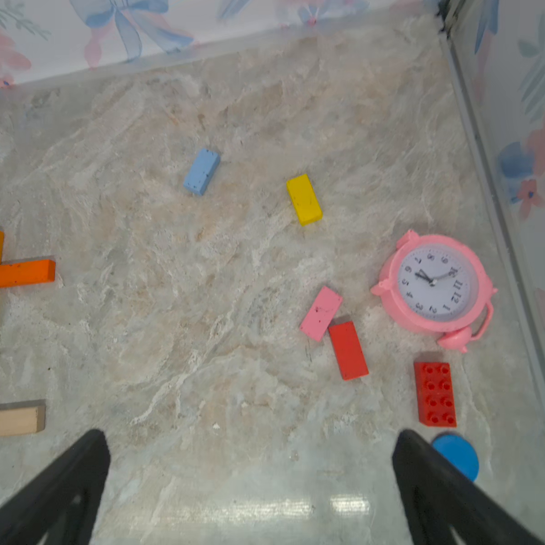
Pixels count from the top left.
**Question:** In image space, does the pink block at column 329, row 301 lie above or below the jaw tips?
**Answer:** The pink block at column 329, row 301 appears above the jaw tips in the frame.

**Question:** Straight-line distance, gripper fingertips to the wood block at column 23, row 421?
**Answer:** The wood block at column 23, row 421 is 440 mm away.

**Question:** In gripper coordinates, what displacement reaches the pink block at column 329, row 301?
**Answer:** Move 92 mm right, 115 mm down and 268 mm forward.

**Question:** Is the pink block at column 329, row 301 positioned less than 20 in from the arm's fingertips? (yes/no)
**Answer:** yes

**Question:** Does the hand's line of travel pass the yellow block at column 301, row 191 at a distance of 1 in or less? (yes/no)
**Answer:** no

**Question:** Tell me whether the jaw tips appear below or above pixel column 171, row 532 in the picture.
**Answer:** In the picture, the jaw tips are above pixel column 171, row 532.

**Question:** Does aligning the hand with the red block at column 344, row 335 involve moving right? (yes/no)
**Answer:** yes

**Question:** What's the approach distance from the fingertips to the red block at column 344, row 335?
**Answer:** Close to 241 mm.

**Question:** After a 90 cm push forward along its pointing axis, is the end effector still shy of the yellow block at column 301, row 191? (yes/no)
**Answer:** no

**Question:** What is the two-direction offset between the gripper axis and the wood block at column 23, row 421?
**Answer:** To line the gripper up with the wood block at column 23, row 421 in its own frame, it should move 299 mm left and 248 mm down.

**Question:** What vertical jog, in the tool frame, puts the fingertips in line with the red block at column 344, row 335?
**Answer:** For the arm to point straight at the red block at column 344, row 335, its up/down shift in the gripper's own frame is 144 mm down.

